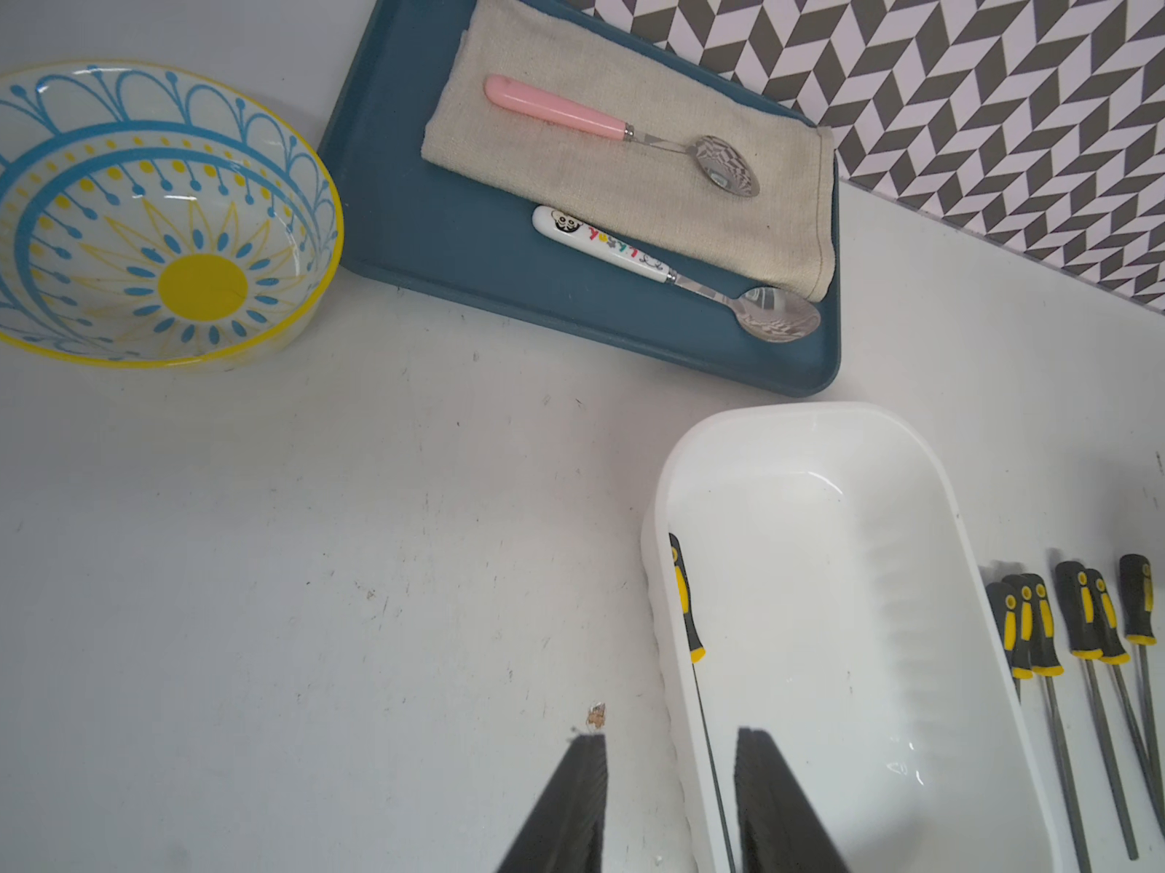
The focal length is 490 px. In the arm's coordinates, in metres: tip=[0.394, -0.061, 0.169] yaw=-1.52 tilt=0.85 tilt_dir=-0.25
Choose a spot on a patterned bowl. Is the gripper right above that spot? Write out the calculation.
Patterned bowl: at (119, 212)
Going straight down, the gripper lands at: (531, 679)
Error right in the picture: about -0.203 m
Error up in the picture: about 0.193 m
Picture right, in the arm's axes = (cos(yaw), sin(yaw)) = (cos(-1.52), sin(-1.52)) = (0.051, -0.999)
Picture up, in the arm's axes = (-sin(yaw), cos(yaw)) = (0.999, 0.051)
Move = error right * picture right + error up * picture up = -0.203 * (0.051, -0.999) + 0.193 * (0.999, 0.051) = (0.182, 0.213) m
Goal = tip + move = (0.394, -0.061) + (0.182, 0.213) = (0.576, 0.152) m
Length of the move = sqrt(0.182^2 + 0.213^2) = 0.280 m
Lined up (within 0.02 m)? 0.280 >= 0.02, so no
